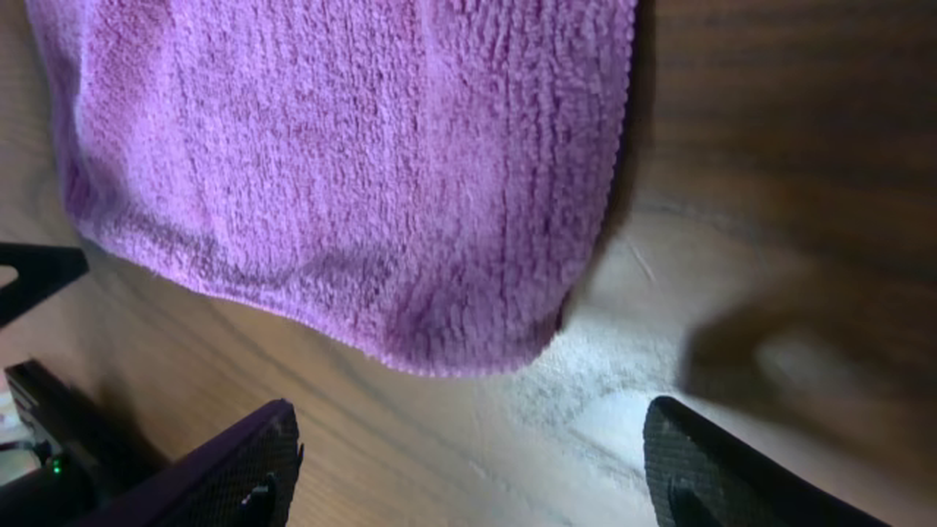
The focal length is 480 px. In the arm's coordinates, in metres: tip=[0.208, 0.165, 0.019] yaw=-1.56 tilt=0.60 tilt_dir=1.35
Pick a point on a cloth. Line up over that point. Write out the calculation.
Cloth: pixel (337, 155)
Where the gripper would land: (537, 366)
Gap right in the image ≈ -0.068 m
Gap up in the image ≈ 0.050 m
Image right, in the arm's axes = (cos(yaw), sin(yaw)) = (cos(-1.56), sin(-1.56)) = (0.011, -1.000)
Image up, in the arm's axes = (-sin(yaw), cos(yaw)) = (1.000, 0.011)
Move = gap right × image right + gap up × image up = -0.068 × (0.011, -1.000) + 0.050 × (1.000, 0.011) = (0.049, 0.069) m
Goal = tip + move = (0.208, 0.165) + (0.049, 0.069) = (0.257, 0.234) m
Length of the move = √(0.049² + 0.069²) = 0.085 m
Lined up before the move (within 0.02 m)? 0.085 ≥ 0.02, so no
